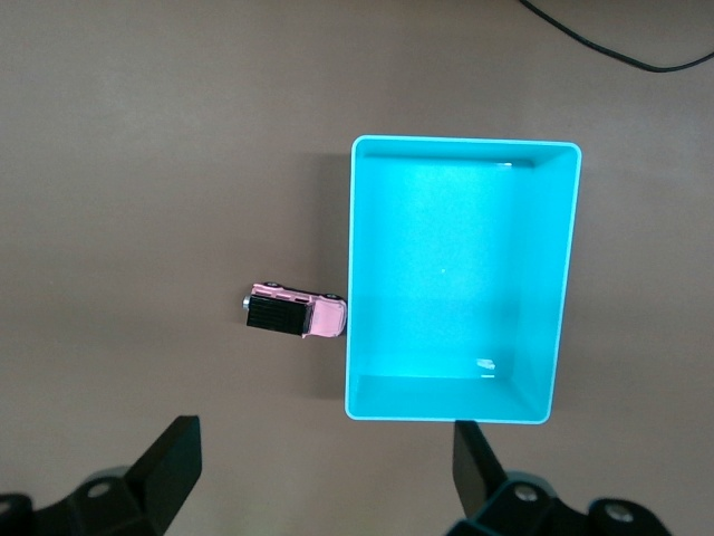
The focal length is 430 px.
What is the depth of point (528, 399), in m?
0.536
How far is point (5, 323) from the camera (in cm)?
58.9
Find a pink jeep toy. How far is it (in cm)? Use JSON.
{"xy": [296, 314], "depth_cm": 54.1}
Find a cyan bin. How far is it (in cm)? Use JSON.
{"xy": [463, 144], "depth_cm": 45.8}
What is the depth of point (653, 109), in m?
0.543
